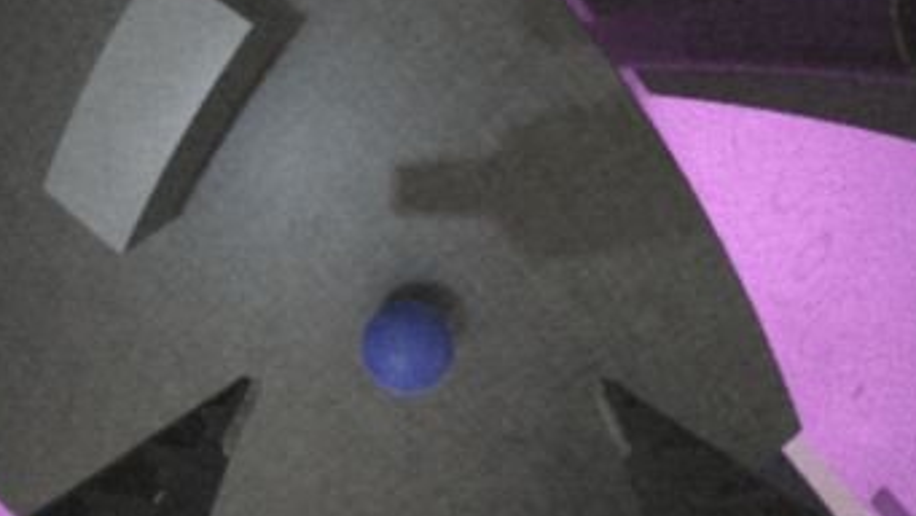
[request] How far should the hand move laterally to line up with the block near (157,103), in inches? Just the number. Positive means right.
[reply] -4.0
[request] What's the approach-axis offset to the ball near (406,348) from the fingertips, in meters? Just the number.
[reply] 0.080
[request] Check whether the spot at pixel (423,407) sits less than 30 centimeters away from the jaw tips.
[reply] Yep.
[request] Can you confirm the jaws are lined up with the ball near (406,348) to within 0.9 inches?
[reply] Nope.
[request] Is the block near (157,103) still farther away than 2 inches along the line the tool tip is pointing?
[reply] Yep.
